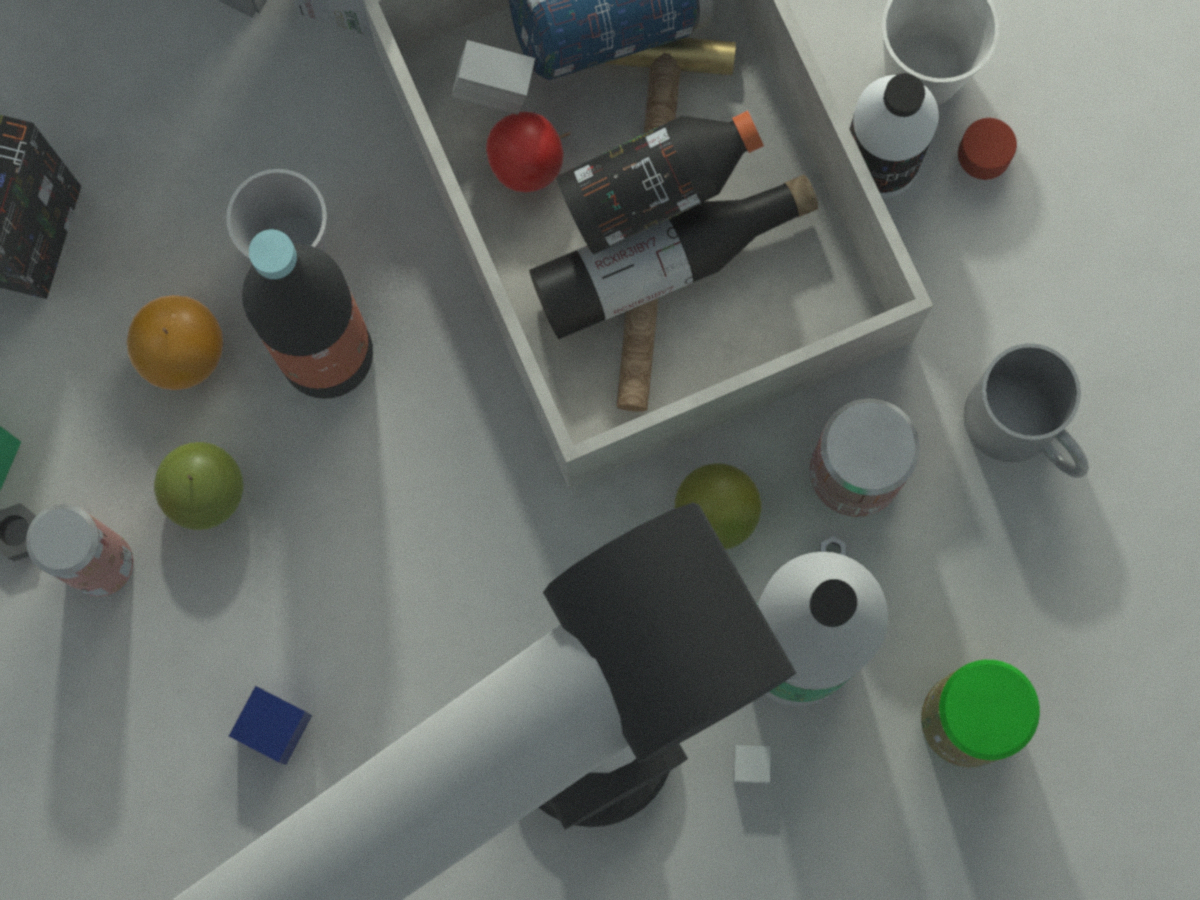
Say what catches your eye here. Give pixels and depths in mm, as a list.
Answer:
- cup (277, 209): 1844 mm
- can (864, 457): 1713 mm

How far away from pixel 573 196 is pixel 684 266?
0.362 ft

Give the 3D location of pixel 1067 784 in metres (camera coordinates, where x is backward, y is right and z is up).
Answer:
(-1.776, 0.362, -0.259)

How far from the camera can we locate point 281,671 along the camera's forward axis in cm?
179.6

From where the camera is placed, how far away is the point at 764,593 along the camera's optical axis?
157.0 centimetres

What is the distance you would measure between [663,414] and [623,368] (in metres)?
0.116

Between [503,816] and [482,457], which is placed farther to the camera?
[482,457]

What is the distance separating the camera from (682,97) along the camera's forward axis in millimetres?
1879

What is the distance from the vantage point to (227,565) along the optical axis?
1.812 metres

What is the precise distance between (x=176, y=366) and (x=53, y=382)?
12.6 centimetres

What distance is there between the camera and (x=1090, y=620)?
1.800 m

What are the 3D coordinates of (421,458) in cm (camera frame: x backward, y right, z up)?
(-182.7, -14.2, -0.7)

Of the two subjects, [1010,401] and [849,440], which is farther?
[1010,401]

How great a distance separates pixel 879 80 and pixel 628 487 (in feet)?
1.221

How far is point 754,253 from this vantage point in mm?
1854

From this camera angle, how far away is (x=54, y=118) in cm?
188.2

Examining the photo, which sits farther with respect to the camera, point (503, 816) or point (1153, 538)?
point (1153, 538)

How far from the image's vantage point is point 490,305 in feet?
5.986
